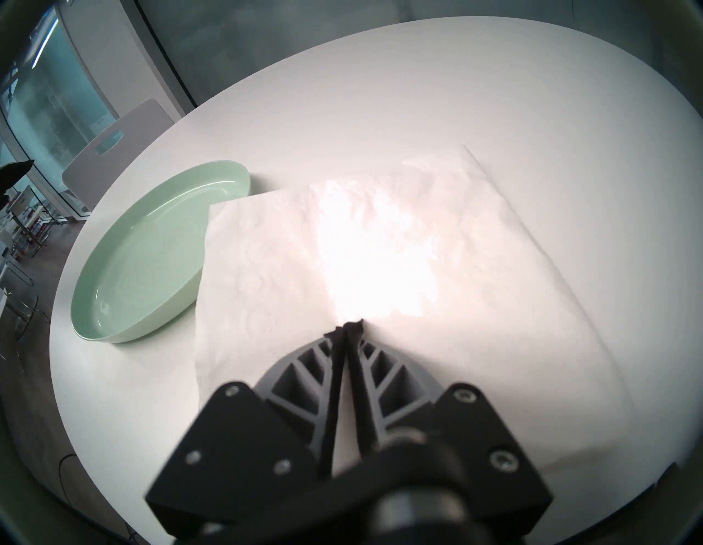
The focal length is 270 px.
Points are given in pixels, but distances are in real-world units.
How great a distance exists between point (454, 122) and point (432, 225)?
130 mm

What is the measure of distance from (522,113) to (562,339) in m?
0.200

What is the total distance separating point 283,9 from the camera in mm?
696

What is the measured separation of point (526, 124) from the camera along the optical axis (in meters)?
0.187

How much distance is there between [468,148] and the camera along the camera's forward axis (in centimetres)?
18.6

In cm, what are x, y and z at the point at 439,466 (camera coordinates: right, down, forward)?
(1.9, 4.0, 4.9)

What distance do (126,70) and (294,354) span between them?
154.4cm

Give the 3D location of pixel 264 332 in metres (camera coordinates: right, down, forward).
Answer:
(-0.042, 0.032, 0.133)

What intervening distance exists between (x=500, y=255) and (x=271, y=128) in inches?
12.11

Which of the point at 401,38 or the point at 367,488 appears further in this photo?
the point at 401,38

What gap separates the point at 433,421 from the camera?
0.063m

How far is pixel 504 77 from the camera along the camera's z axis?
0.249 meters

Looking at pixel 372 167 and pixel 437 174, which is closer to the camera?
pixel 437 174

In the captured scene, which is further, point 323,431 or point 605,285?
point 605,285

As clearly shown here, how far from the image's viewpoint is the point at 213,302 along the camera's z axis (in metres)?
0.148

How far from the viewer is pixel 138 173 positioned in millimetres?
401

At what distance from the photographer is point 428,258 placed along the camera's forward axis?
0.134 meters

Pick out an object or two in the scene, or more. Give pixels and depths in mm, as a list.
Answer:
- plate [152,250]: 223 mm
- folded napkin [380,243]: 148 mm
